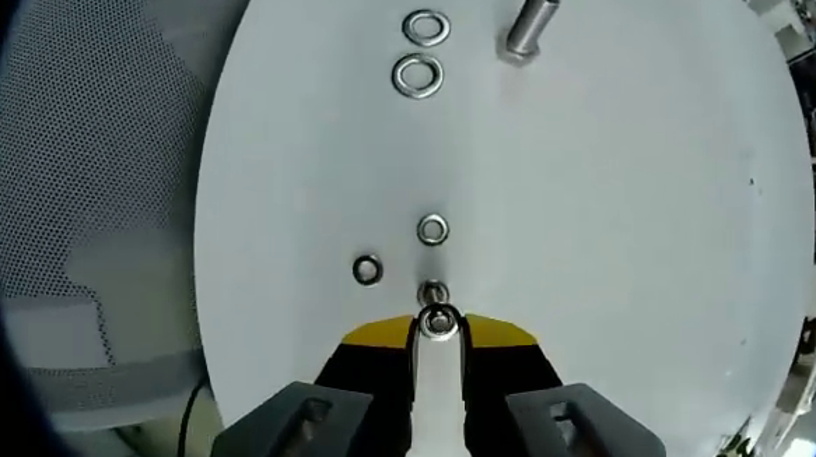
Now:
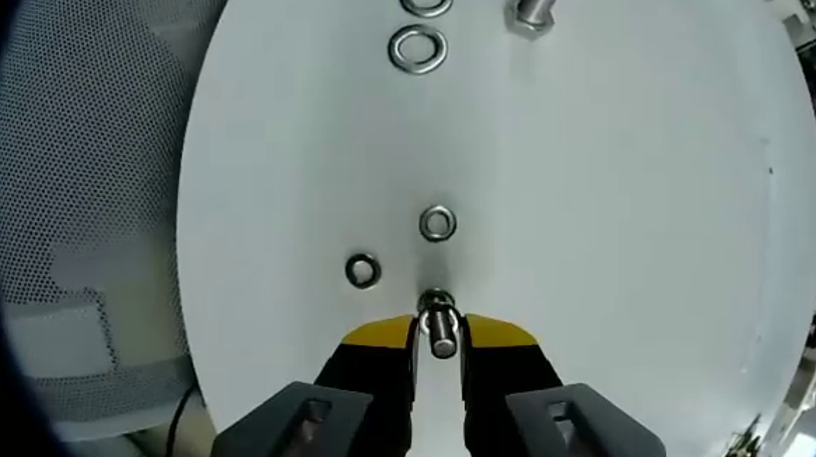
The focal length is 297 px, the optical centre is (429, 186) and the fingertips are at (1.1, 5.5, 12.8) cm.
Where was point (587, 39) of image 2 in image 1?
[571, 65]
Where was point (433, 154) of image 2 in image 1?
[430, 169]
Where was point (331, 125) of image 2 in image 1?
[339, 142]
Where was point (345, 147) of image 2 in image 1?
[352, 162]
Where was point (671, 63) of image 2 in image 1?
[652, 83]
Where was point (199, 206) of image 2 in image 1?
[216, 210]
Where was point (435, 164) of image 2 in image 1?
[432, 178]
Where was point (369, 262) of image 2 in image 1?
[373, 262]
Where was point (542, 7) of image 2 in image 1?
[529, 40]
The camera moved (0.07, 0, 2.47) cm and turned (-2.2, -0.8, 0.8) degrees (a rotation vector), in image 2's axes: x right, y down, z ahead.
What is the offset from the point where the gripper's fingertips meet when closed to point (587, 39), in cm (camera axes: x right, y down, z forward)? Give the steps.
Same point in image 1: (571, 65)
Lens distortion: too large to triangulate
Depth: about 17.6 cm
Right of the camera: about 11.6 cm
Down from the camera: about -10.8 cm
From the fingertips = (right, down, depth) - fingertips = (11.6, -10.8, 17.6) - (1.1, 5.5, 12.8) = (10.5, -16.3, 4.8) cm
If I closed now, would that point be between the fingertips? no
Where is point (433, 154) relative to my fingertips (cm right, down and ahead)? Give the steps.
Same point in image 1: (430, 169)
Lens distortion: small
Without the rotation = (430, 169) rotated by (2.2, 0.8, -0.8) degrees = (434, 157)
Parallax in y = 157 - 154 = 3 px, too small to triangulate
Depth: about 16.2 cm
Right of the camera = (x - centre x) * depth / focal length = (433 - 429) * 16.2 / 297 = 0.2 cm
Down from the camera = (y - centre y) * depth / focal length = (154 - 186) * 16.2 / 297 = -1.7 cm
From the fingertips = (right, down, depth) - fingertips = (0.2, -1.7, 16.2) - (1.1, 5.5, 12.8) = (-0.9, -7.2, 3.4) cm
If I closed now, would that point be between the fingertips? no
